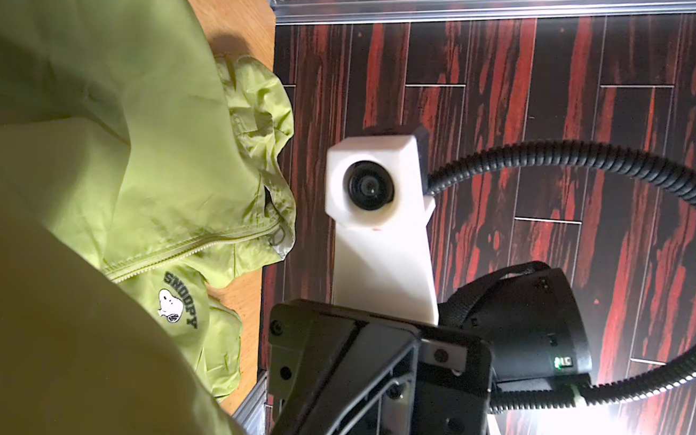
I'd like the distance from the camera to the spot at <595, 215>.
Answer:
around 71.4 centimeters
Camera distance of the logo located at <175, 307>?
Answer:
around 34.3 centimeters
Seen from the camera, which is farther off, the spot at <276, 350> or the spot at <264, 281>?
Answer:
the spot at <264, 281>
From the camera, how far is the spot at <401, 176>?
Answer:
around 13.9 centimeters
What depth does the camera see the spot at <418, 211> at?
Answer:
around 14.4 centimeters
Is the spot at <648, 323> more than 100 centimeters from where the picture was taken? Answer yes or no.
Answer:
no
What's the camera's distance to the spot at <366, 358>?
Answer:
around 13.1 centimeters
